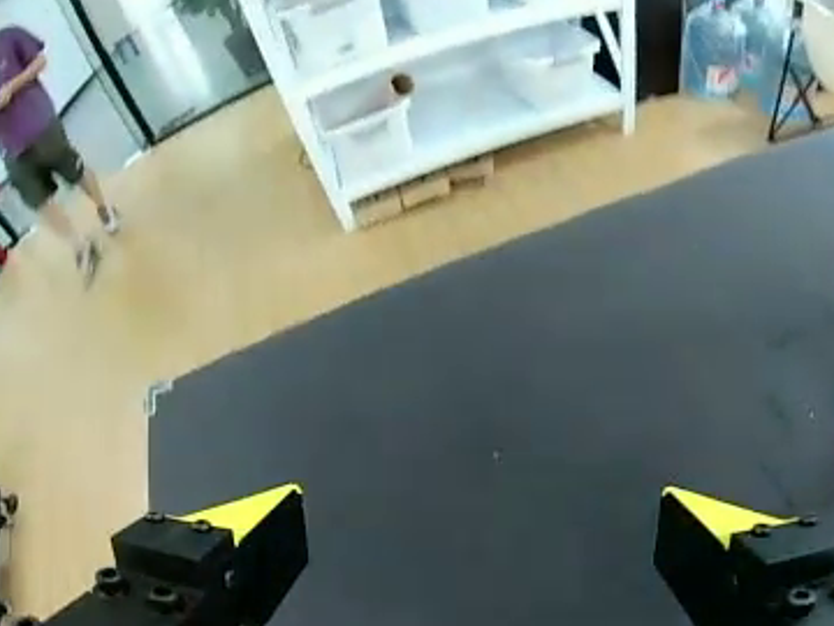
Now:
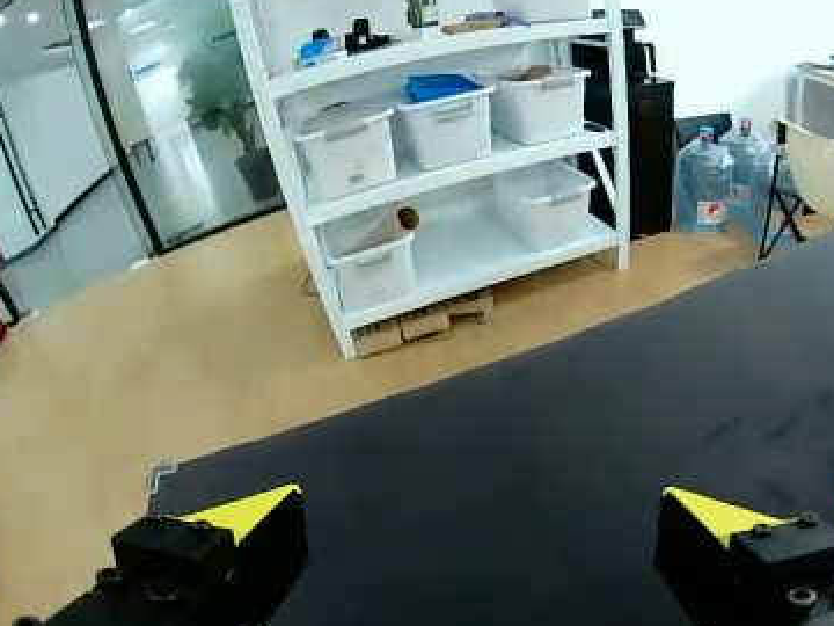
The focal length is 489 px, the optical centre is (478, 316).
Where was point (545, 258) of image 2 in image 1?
[548, 121]
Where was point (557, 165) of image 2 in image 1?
[559, 25]
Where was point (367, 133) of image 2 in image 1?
[354, 2]
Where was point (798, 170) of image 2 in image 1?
[813, 48]
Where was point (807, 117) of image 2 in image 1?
out of view
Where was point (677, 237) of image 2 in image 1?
[685, 102]
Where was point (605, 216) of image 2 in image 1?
[610, 77]
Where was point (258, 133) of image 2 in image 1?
[241, 13]
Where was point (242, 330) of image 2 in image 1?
[240, 210]
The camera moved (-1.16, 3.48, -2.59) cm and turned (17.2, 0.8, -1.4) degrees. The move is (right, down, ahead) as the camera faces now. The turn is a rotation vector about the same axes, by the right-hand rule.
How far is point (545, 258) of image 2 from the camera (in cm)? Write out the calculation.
Same point in image 1: (548, 121)
Lens distortion: too large to triangulate
Depth: about 173.8 cm
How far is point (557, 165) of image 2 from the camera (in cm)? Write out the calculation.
Same point in image 1: (559, 25)
Lens distortion: too large to triangulate
Depth: about 179.8 cm
